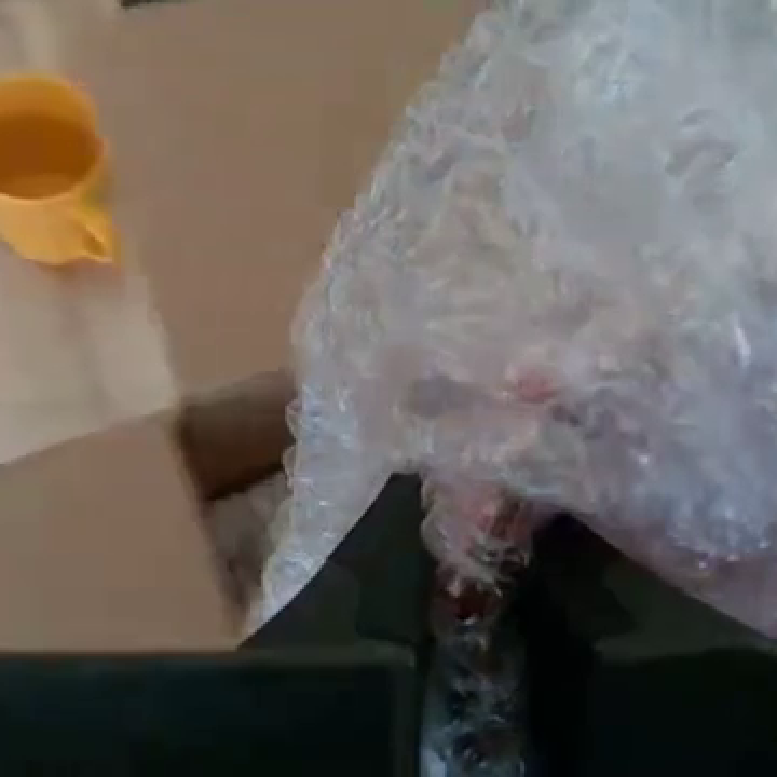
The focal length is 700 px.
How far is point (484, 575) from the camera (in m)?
0.080
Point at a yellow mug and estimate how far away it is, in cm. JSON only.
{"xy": [26, 137], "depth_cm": 45.2}
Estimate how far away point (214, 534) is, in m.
0.454
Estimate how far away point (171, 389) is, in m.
0.476
